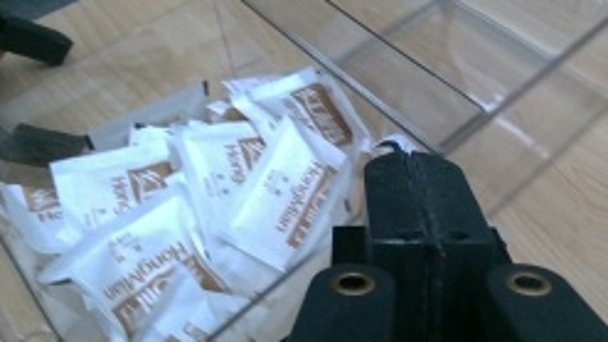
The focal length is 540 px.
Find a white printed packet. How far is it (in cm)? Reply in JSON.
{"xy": [294, 185], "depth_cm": 24.5}
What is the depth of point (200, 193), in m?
0.24
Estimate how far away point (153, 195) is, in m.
0.22
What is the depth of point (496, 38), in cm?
38.6
